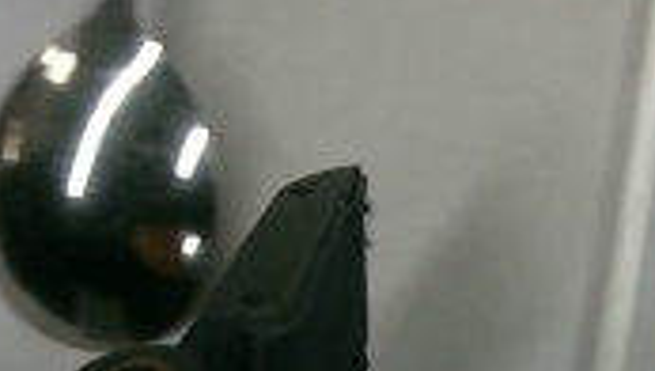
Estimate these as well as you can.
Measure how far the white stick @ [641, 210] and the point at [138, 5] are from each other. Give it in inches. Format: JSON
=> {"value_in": 4}
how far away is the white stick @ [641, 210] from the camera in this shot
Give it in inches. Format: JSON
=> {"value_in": 5}
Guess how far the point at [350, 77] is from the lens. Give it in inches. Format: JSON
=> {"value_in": 6}
